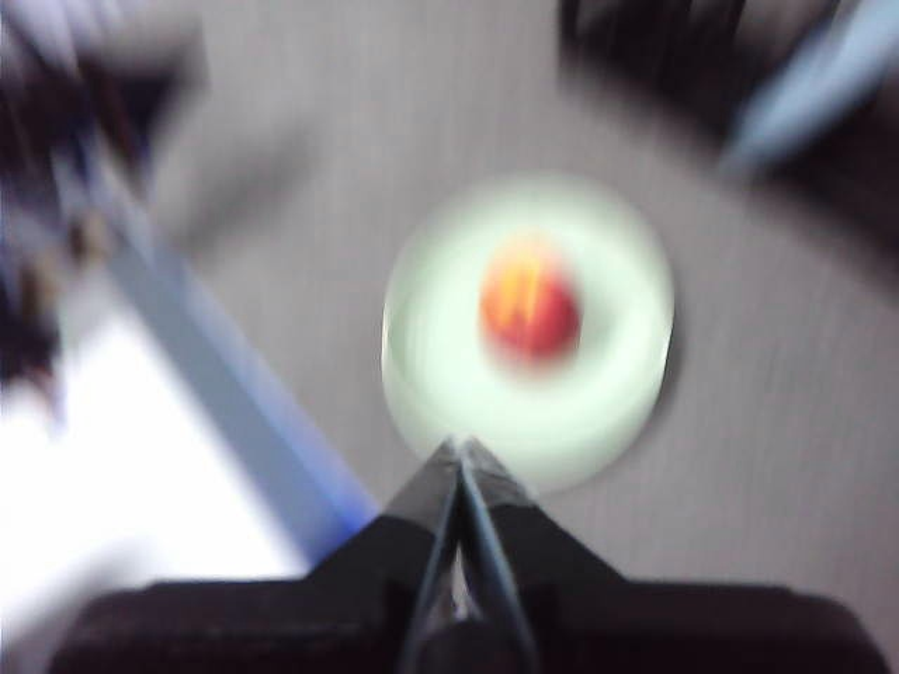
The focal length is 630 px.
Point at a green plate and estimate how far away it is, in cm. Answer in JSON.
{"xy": [556, 421], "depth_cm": 42.7}
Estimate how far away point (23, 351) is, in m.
0.50
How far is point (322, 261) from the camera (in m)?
0.53
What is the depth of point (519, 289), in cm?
40.3
